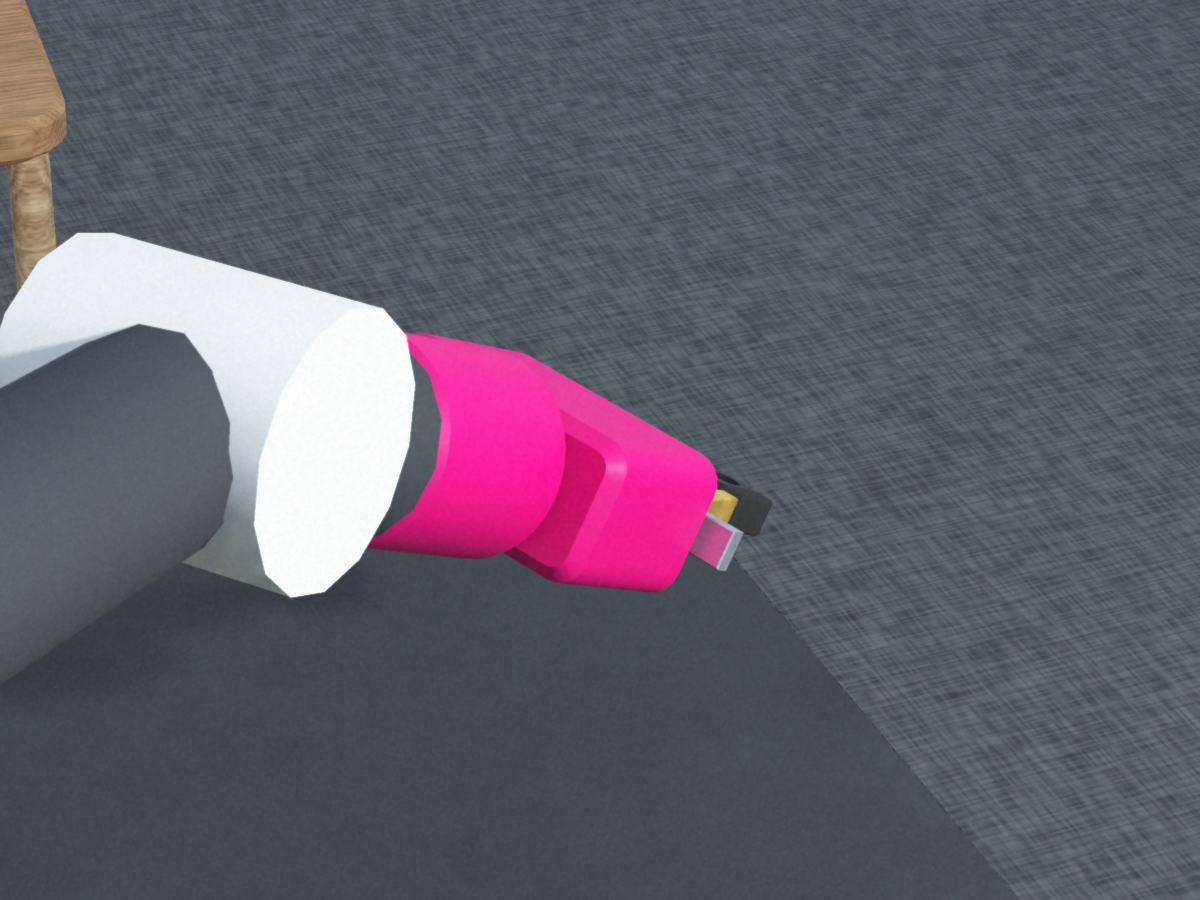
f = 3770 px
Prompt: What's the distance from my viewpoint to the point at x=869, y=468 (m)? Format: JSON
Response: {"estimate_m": 2.98}

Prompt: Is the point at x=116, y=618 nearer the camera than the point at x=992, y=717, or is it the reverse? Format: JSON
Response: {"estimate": "point at x=116, y=618"}

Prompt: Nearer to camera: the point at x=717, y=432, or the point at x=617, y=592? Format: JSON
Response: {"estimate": "point at x=617, y=592"}

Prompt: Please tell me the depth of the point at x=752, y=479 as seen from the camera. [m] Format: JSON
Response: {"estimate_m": 2.96}

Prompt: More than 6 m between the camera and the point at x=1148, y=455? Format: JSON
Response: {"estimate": false}

